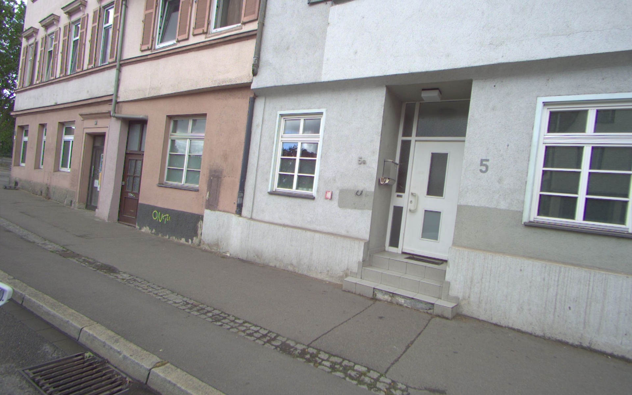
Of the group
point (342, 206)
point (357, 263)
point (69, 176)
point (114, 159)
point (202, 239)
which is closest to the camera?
point (357, 263)

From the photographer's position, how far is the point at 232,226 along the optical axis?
7.21 meters

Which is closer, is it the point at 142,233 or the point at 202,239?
the point at 202,239

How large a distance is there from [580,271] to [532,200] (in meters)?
1.00

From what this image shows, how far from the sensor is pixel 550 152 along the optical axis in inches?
174

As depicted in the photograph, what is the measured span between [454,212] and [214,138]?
18.0 ft

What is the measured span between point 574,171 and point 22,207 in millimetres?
14131

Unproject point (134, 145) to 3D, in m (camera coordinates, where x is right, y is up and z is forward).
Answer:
(-5.58, 1.78, 9.88)

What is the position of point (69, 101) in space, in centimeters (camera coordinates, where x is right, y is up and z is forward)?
(-914, 372, 1199)

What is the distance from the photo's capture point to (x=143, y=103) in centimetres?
922

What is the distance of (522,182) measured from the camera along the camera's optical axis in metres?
4.52

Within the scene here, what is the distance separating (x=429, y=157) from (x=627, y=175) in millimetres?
2761

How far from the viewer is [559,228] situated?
4.20m

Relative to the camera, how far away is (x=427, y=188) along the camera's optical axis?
6.08 m

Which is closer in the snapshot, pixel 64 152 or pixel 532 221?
pixel 532 221

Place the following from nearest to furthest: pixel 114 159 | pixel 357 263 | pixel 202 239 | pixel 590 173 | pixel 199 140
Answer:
1. pixel 590 173
2. pixel 357 263
3. pixel 202 239
4. pixel 199 140
5. pixel 114 159

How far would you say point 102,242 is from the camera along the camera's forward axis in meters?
7.19

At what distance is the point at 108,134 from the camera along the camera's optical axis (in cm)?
1012

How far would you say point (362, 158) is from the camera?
5.75 m

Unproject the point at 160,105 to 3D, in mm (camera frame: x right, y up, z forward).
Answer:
(-4253, 2640, 8808)

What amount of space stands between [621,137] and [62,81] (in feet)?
53.6

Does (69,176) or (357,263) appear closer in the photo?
(357,263)

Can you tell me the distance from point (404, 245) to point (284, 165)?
118 inches
